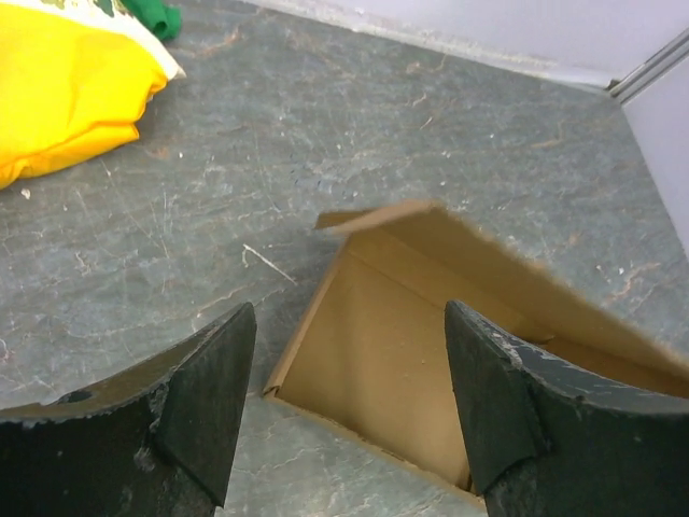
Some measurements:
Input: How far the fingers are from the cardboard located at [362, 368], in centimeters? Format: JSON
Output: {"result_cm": 29.9}
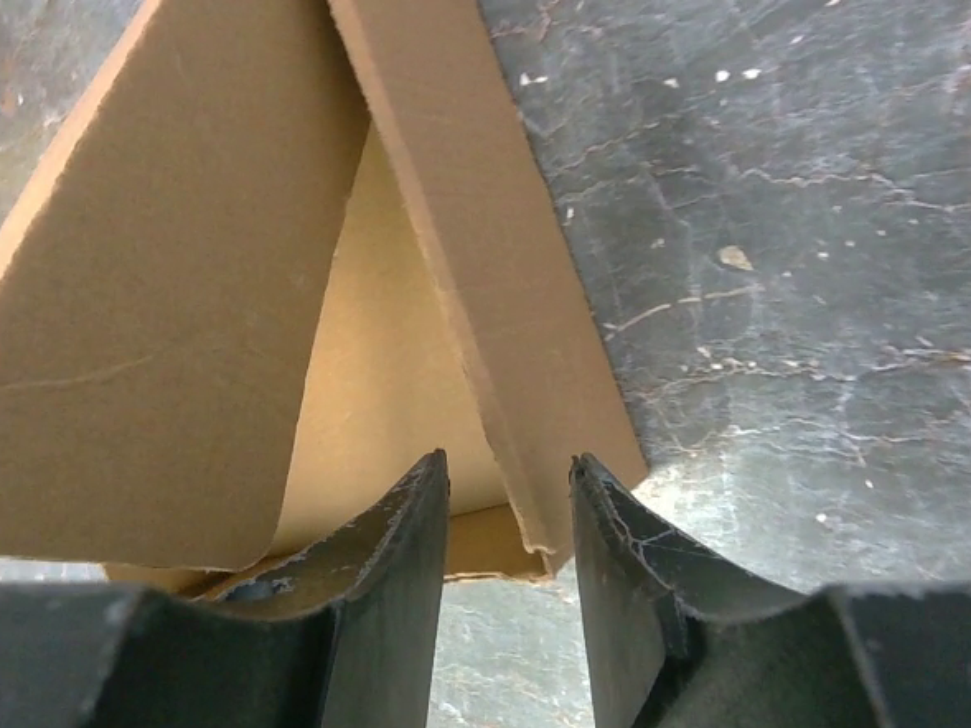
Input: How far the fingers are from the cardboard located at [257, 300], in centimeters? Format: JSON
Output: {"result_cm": 7.4}
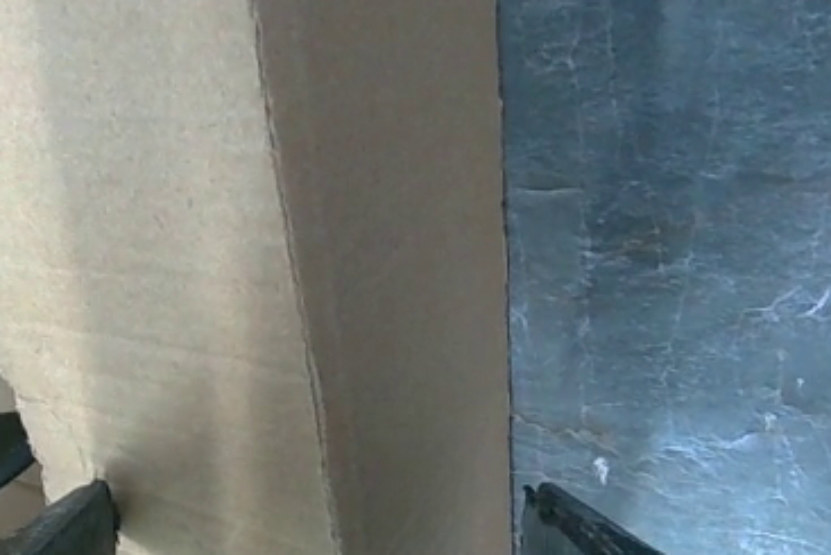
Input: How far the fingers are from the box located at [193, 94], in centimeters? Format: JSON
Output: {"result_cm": 7.4}
